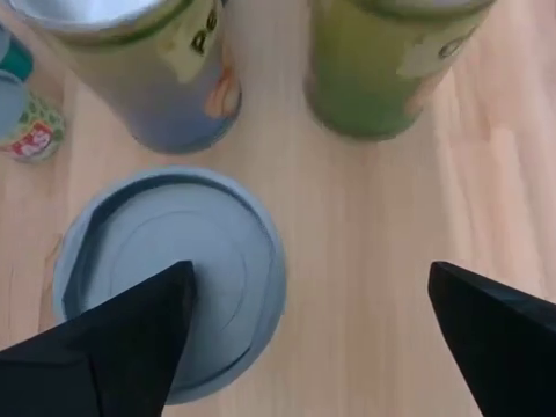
1. How long is a straight line from the fingertips to the can near (172, 99)? Reply in plain English.
9.4 cm from the fingertips.
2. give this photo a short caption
gripper over a round grey lid
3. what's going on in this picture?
two black gripper fingers reach over a light wooden surface with a round grey lid-like object, two colorful cylindrical containers and some smaller items at the left edge.
